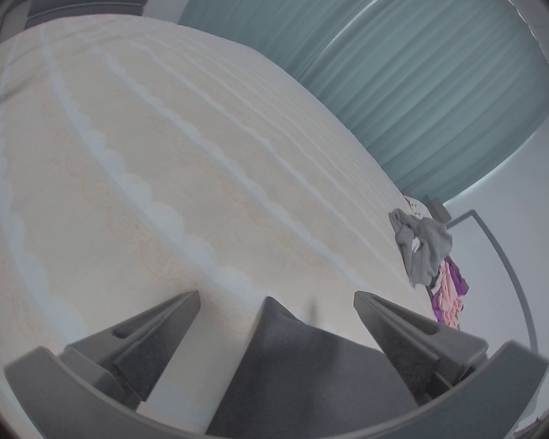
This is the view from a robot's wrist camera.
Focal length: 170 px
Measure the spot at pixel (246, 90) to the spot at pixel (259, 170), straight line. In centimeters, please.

About 22.0 centimeters

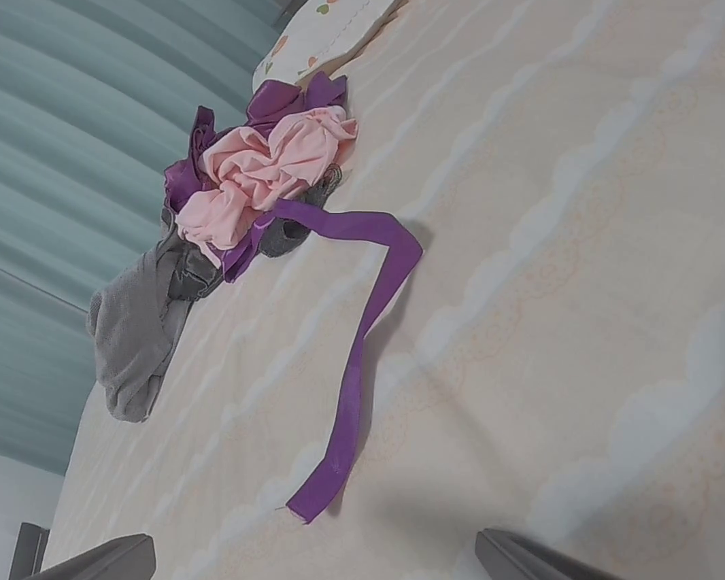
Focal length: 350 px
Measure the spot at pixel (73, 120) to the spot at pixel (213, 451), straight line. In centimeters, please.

About 158.3 centimeters

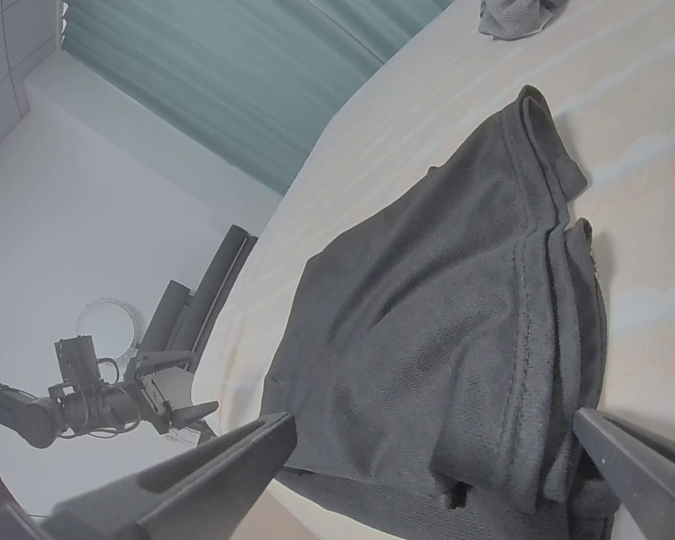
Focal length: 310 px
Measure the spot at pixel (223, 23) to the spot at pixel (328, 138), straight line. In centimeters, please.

About 122.7 centimeters

